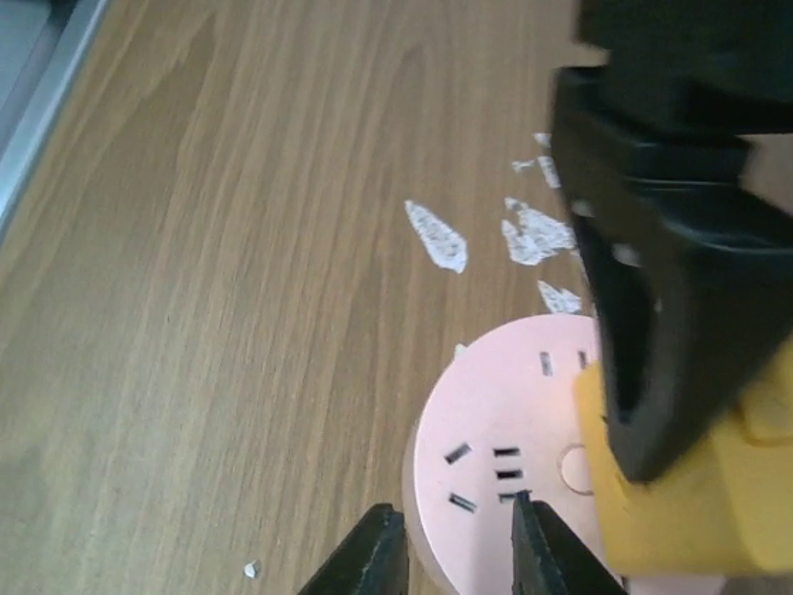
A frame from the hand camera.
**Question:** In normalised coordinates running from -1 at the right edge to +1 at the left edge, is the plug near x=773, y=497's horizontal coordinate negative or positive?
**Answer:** negative

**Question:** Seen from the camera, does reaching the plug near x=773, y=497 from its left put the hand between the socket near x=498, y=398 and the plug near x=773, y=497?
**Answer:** yes

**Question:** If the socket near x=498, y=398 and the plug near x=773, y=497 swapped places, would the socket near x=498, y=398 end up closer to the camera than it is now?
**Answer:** yes

